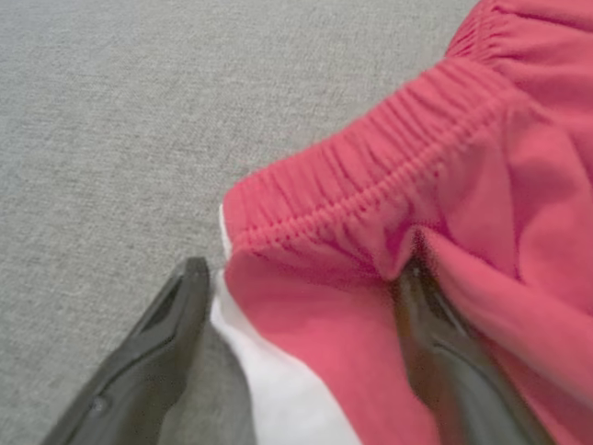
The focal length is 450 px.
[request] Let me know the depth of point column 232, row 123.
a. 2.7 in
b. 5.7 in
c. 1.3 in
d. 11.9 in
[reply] b
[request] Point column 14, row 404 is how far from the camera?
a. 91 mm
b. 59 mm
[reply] a
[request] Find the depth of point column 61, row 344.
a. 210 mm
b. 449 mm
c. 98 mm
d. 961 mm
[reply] c
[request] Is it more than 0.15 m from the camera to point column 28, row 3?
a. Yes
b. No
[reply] a
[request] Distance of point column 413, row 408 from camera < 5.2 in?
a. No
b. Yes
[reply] b
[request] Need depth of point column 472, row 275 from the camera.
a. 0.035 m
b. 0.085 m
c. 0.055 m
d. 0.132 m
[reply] b
